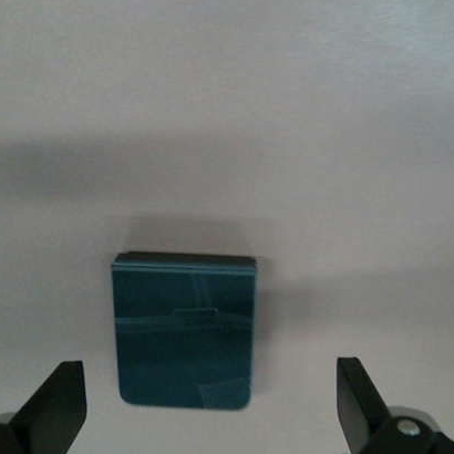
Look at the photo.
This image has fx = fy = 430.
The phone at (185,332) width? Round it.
~7 centimetres
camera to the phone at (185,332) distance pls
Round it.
~21 centimetres
